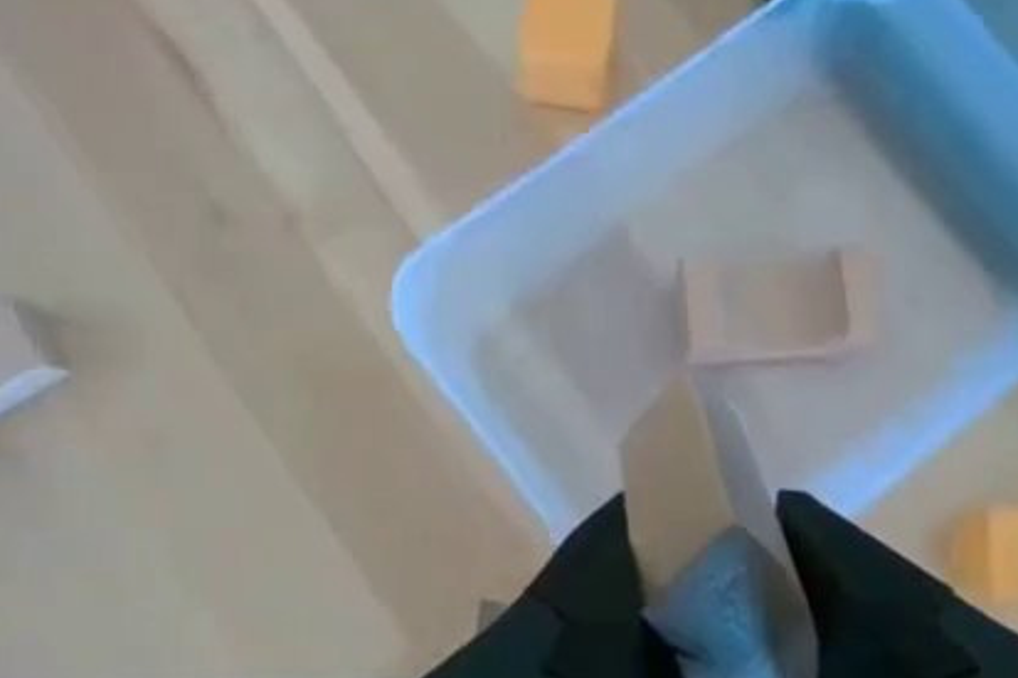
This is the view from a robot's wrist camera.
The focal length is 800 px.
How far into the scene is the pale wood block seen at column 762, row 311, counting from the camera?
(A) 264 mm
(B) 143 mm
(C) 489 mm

A

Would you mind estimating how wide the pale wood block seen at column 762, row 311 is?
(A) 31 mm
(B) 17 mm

A

